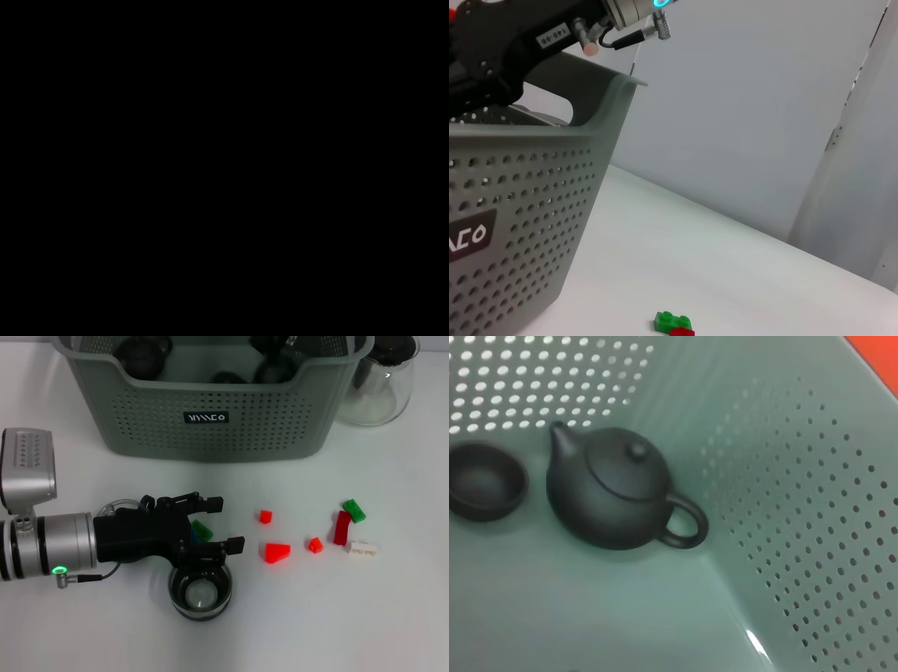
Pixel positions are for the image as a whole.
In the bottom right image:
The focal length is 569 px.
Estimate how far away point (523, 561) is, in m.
0.321
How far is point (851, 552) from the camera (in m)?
0.301
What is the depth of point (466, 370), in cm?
28.9
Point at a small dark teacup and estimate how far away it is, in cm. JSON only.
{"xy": [484, 480], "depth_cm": 32.2}
